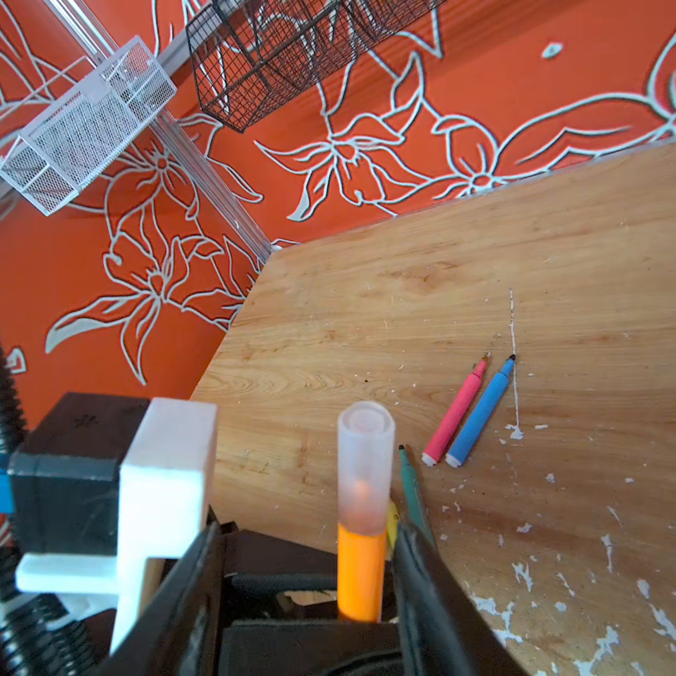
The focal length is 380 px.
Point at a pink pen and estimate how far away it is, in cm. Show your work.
Pixel: (439, 442)
Opposite edges: (427, 464), (487, 359)
Size in the image = √((487 − 427)² + (464 − 359)²) = 121 px
True size ≈ 12.1 cm
Depth = focal length × true size ÷ size in the image = 380 × 12.1 ÷ 121 = 38.0 cm
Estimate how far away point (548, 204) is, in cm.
48.8
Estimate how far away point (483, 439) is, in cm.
36.0
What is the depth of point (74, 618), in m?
0.111
